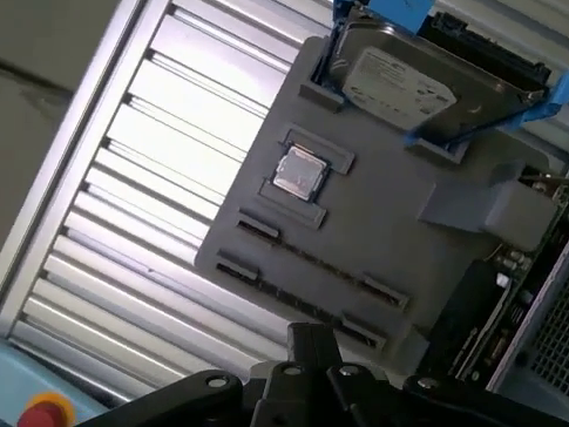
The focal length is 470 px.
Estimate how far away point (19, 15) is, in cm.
111.6
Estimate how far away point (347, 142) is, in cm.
36.0
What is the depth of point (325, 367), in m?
0.125
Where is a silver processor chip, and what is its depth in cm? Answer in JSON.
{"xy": [302, 171], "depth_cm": 35.1}
